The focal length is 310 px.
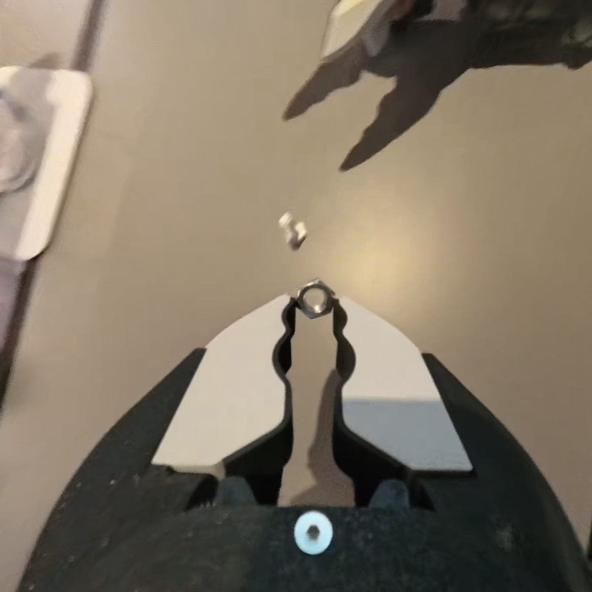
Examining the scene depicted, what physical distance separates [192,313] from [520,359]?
0.302 meters

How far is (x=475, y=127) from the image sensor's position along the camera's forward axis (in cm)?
27.4

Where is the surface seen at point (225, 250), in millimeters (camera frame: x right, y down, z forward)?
(-70, -43, 322)

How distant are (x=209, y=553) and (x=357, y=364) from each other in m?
0.056

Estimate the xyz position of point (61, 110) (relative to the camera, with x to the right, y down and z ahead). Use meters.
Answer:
(-0.275, -0.215, 0.406)

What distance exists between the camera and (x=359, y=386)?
3.12 inches

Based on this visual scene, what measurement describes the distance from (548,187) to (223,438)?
31.6 centimetres

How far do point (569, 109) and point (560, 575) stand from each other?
1.136ft

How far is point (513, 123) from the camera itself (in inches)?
10.48

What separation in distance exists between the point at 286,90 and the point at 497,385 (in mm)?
343

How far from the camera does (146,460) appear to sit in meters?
0.062

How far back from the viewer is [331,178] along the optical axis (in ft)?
0.996

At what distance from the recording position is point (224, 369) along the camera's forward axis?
86 mm

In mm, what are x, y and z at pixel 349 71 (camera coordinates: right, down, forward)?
(54, -215, 317)

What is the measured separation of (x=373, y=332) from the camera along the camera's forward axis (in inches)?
3.96

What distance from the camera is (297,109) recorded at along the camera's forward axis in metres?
0.326

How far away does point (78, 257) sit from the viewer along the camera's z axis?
1.214 ft

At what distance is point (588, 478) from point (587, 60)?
0.338 metres
